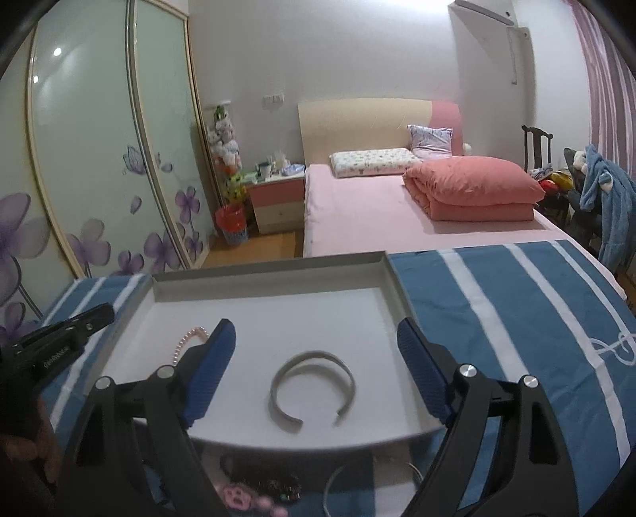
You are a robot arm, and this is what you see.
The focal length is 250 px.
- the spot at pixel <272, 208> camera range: 1.900 metres
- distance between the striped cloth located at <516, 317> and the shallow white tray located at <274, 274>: 0.291 metres
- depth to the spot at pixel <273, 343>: 0.225 metres
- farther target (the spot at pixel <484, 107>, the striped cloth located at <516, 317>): The spot at pixel <484, 107>
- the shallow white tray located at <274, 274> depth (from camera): 0.289 metres
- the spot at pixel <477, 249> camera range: 0.312 metres
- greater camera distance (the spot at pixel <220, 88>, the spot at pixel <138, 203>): The spot at pixel <220, 88>
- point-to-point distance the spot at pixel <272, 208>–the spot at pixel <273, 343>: 1.773 metres
